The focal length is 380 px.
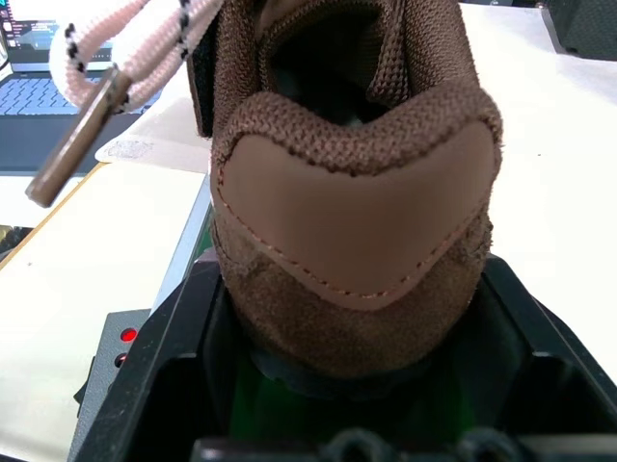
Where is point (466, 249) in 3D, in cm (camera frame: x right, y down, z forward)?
(2.5, 0.3, 6.0)

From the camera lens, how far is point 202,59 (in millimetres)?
70

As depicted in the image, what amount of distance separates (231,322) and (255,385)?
1.7cm

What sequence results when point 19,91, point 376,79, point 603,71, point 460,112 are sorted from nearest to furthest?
point 460,112 < point 376,79 < point 603,71 < point 19,91

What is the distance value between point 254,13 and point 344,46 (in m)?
0.019

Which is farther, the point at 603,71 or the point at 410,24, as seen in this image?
the point at 603,71

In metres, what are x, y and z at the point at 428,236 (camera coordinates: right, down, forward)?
(0.018, 0.001, 0.056)

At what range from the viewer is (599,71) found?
342mm

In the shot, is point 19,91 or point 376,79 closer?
point 376,79

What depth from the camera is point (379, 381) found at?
0.071 meters

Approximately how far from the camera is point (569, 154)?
25.6 centimetres

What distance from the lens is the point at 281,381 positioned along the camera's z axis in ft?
0.250

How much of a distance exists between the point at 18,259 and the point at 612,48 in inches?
20.19

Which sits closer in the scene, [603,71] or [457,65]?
[457,65]

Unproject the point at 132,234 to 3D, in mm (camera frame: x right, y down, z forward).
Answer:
(-106, 1, 231)

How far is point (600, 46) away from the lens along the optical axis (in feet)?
1.163

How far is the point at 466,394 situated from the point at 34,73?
26.31 inches

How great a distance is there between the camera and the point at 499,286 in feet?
0.230

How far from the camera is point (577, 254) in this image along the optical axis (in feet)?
0.646

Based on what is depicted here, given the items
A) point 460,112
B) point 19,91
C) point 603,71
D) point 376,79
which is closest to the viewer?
point 460,112

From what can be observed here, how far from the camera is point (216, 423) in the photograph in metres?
0.064

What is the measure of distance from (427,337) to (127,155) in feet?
0.899

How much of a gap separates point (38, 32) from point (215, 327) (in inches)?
25.90
